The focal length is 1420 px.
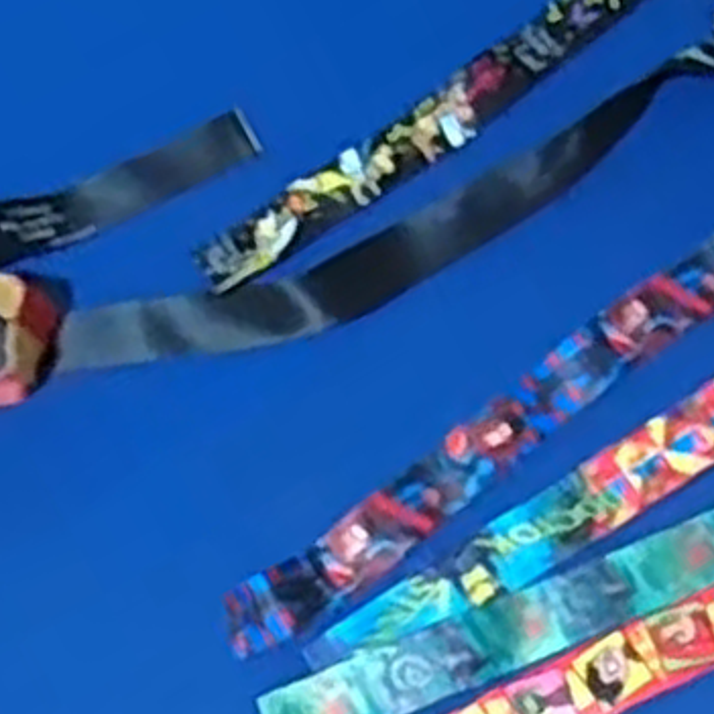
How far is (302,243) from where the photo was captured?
1.445 ft

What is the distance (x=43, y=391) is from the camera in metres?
0.435

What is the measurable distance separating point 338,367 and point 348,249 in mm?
39

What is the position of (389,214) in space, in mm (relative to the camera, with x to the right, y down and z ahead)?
(10, -44, 434)

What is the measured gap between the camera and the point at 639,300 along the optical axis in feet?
1.392

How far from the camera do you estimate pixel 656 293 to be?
0.425 metres

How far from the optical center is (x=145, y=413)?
0.437m

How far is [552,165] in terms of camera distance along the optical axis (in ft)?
1.443

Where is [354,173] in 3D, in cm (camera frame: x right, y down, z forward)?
(-0.1, -5.8, 44.7)

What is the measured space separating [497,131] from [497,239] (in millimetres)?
35

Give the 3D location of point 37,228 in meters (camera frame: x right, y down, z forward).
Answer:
(-0.099, -0.040, 0.449)

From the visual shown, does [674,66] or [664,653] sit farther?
[674,66]

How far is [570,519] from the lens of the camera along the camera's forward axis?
1.318 feet

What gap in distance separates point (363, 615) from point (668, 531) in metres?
0.089

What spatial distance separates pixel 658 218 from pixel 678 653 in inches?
5.58

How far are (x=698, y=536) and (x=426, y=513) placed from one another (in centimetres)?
7.7

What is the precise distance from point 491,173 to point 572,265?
4.3cm

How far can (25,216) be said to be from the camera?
0.451 metres

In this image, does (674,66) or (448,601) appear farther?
(674,66)

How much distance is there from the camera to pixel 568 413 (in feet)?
1.353

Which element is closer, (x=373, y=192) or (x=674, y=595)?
(x=674, y=595)
